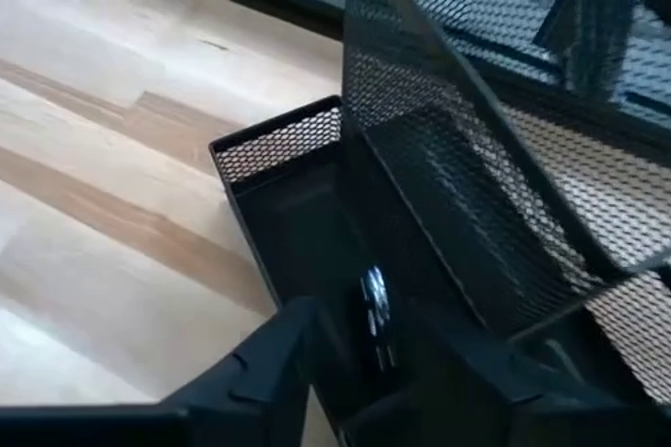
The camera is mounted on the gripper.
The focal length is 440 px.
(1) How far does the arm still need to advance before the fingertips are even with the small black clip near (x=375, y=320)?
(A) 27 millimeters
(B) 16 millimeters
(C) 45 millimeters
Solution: (C)
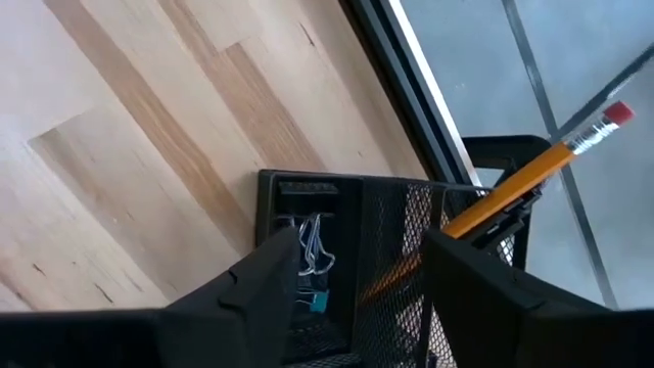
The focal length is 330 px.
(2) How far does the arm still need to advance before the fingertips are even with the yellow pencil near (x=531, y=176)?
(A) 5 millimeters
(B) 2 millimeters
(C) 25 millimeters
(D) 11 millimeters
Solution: (C)
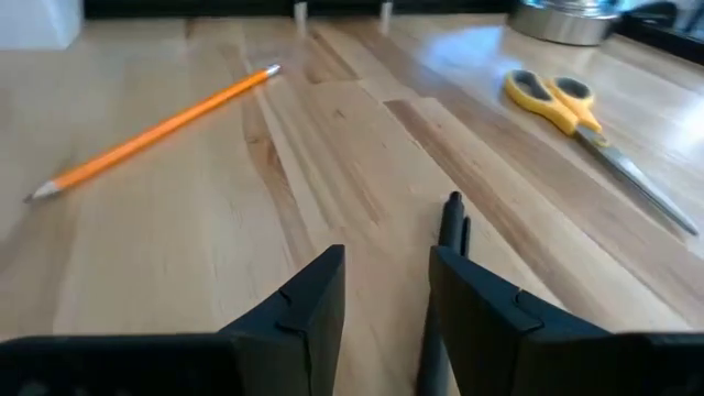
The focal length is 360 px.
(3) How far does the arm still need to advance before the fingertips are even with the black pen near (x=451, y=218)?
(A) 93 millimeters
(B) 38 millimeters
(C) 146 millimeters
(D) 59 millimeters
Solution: (D)
